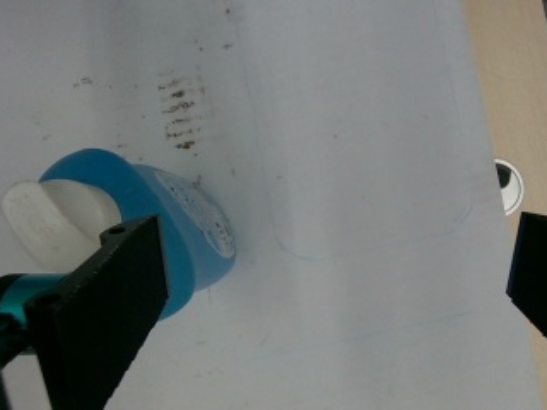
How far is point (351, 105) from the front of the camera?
324 millimetres

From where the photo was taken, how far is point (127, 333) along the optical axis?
81 millimetres

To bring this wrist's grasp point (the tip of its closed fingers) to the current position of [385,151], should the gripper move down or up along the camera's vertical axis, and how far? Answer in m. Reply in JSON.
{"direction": "up", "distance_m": 0.054}

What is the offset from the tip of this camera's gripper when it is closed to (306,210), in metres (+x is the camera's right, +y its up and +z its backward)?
(0.013, 0.001, -0.209)

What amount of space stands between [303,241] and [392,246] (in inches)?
3.03

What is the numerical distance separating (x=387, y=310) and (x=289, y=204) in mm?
123

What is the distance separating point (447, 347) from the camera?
1.013 feet

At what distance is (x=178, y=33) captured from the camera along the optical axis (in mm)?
332

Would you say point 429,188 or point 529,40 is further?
point 529,40

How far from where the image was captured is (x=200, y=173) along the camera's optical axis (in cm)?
32.5

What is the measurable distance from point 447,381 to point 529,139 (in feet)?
0.777

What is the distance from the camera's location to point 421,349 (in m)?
0.310

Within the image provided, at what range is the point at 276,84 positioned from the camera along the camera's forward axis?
327 millimetres

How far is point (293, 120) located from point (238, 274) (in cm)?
14.1

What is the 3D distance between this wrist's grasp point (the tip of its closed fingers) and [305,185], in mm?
211

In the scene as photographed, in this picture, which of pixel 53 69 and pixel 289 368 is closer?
pixel 289 368

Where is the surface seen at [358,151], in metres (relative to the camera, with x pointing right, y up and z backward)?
(0.074, 0.047, -0.321)

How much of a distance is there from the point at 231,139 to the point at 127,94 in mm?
99

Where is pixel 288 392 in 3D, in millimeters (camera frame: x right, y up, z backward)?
(13, -158, -312)

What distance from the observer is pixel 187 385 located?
31.6 cm

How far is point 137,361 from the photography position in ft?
1.044

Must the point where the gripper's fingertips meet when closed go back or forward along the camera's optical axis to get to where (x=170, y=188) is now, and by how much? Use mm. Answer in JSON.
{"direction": "forward", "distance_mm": 103}

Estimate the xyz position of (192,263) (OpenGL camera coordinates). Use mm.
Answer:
(-40, -29, -188)

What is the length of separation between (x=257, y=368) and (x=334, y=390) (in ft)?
0.222
